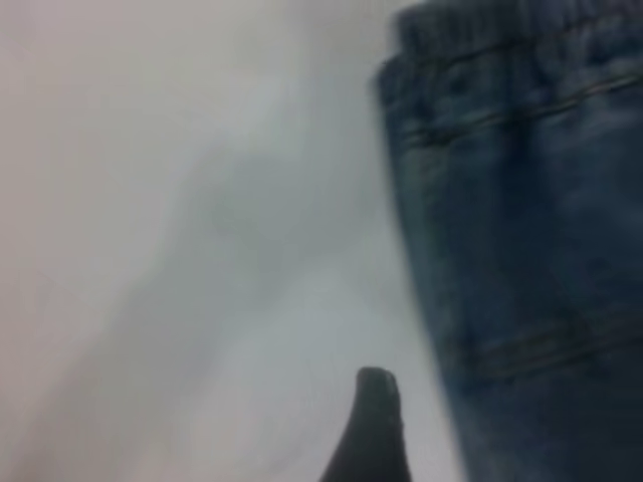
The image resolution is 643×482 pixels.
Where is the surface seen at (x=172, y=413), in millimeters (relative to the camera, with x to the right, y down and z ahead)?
(-80, 92, 339)

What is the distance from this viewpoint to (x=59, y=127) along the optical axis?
1.229ft

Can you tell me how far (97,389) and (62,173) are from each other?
0.13 meters

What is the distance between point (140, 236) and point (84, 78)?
0.335 ft

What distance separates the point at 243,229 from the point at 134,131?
92mm

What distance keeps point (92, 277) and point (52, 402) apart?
8.6cm

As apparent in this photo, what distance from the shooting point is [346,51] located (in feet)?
0.94

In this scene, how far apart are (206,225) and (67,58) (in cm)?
14.3

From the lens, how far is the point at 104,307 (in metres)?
0.36

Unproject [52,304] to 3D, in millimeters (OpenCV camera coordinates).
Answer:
(-163, 36, 380)

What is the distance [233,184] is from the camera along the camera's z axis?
317mm

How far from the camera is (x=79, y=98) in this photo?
1.203 ft

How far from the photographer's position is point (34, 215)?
386 mm

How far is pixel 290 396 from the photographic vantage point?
1.001 feet

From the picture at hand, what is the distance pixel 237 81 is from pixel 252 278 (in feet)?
0.33

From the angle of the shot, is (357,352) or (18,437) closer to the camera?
(357,352)

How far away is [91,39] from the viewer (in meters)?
0.36

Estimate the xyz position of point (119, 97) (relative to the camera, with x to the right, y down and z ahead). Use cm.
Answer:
(-11.3, -8.5, 35.2)

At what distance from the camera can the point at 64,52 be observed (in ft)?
1.22
